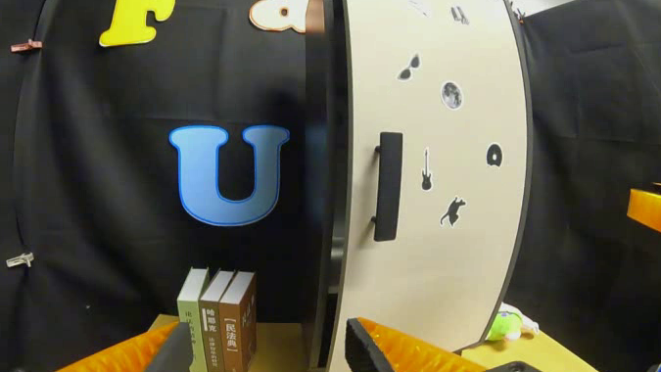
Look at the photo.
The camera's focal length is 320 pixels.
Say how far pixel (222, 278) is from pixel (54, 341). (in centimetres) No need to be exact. 66 cm
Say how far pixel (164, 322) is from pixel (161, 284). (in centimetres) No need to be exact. 14 cm
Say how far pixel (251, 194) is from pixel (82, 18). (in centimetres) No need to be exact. 85 cm
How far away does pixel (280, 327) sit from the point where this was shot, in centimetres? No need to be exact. 83 cm
